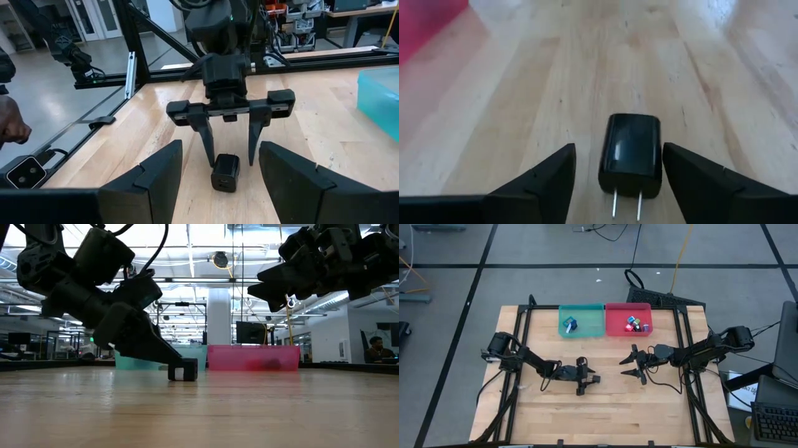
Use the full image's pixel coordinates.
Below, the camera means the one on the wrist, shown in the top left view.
What vertical offset, in the gripper frame, lies between the adapter located at (225,171) and the gripper's approach axis?
Answer:
Down 10.0 centimetres.
How much reach is still needed along the approach axis to get level with the adapter located at (225,171)?
Answer:
11.7 centimetres.
How should I move, left or right, to get my gripper in line with the adapter located at (225,171)?
Answer:
Right.
